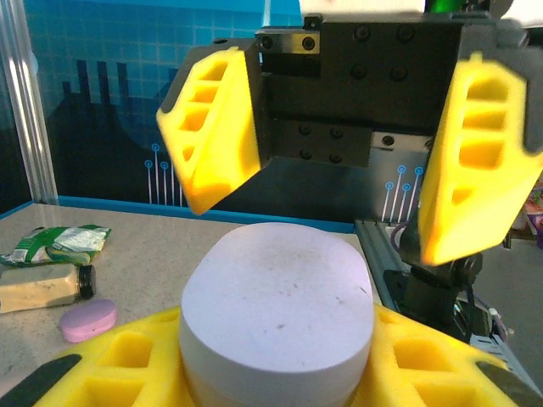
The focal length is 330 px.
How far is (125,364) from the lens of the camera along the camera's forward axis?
2.73 inches

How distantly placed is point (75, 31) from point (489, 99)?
2.566 feet

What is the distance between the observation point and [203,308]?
6.0cm

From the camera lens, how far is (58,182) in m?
0.779

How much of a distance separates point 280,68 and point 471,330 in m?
0.423

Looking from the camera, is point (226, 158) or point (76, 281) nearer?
point (226, 158)

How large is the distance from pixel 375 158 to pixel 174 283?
47.3 cm

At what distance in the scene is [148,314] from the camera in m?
0.433

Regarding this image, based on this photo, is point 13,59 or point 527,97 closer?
point 527,97

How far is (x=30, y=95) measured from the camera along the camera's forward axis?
0.687 meters

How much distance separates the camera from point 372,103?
0.146m

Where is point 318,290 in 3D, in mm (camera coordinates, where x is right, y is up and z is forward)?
(9, -17, 66)

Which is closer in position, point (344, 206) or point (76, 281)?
point (76, 281)

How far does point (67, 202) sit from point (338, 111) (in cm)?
81.0

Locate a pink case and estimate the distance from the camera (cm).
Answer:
(87, 320), 37.3 cm

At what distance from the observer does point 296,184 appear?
0.737 m

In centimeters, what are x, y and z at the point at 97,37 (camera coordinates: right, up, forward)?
(-34.7, 33.1, 65.5)

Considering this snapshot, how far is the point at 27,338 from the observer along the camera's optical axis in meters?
0.373
